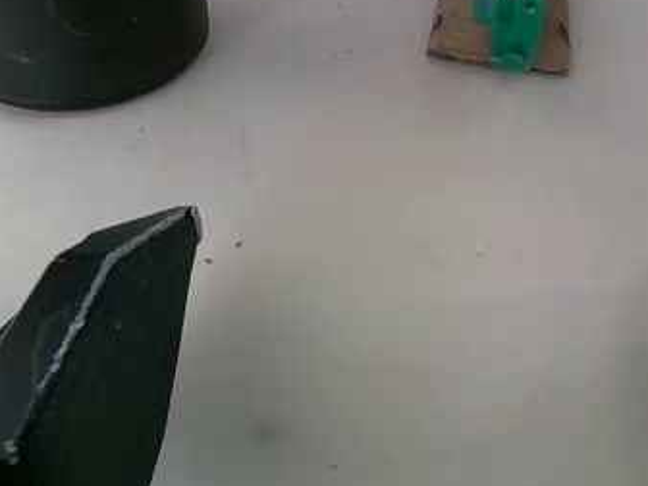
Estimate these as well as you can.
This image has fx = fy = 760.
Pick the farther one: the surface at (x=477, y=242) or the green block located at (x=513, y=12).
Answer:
green block located at (x=513, y=12)
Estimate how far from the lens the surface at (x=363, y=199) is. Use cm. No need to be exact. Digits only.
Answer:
12
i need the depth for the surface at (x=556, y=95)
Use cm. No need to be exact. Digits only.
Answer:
14
